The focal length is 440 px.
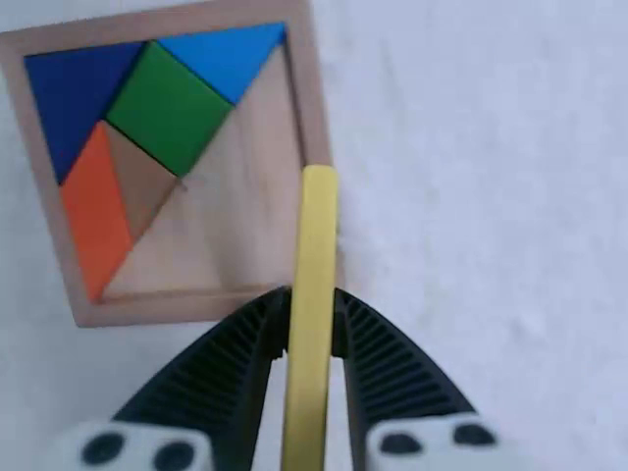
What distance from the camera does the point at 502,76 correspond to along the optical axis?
0.523 ft

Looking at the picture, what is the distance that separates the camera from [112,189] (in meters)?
0.177

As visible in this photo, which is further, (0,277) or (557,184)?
(0,277)

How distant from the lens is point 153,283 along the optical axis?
7.58 inches

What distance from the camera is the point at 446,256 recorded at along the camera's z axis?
0.587ft

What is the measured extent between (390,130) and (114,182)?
0.110m

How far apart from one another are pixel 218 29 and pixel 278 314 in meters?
0.106

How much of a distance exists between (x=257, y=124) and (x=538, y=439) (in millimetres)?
182

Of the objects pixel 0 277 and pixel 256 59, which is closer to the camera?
pixel 256 59

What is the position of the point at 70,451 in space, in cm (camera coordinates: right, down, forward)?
(-4.1, 3.5, 7.1)

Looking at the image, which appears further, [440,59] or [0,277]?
[0,277]

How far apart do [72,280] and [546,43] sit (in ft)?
0.690

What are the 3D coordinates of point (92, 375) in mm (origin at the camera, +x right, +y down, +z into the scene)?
(-109, 66, 209)

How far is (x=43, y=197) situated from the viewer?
0.606 feet

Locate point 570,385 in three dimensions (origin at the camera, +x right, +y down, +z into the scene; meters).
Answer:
(0.105, 0.064, 0.189)

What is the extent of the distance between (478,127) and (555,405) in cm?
12.5

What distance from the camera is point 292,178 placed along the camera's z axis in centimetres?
17.4

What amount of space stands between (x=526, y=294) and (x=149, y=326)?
162 millimetres

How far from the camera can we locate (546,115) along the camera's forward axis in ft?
0.530

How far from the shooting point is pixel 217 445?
3.04 inches

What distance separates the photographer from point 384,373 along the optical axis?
0.312ft
